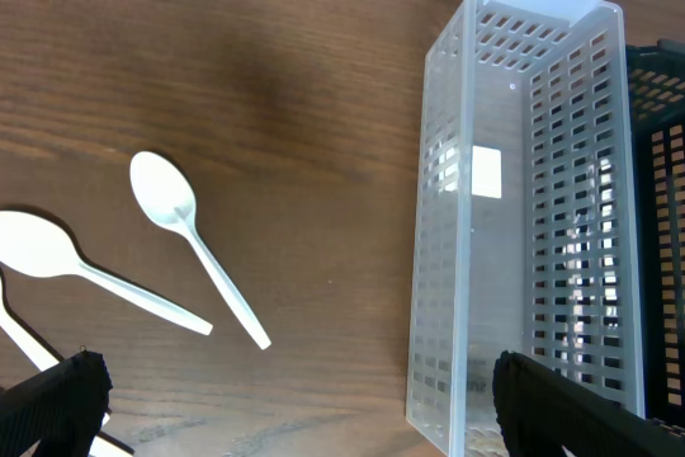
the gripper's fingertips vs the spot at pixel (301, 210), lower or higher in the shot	lower
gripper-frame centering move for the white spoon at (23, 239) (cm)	left by 19; down by 6
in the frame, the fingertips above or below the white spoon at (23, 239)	below
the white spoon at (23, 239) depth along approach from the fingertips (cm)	18
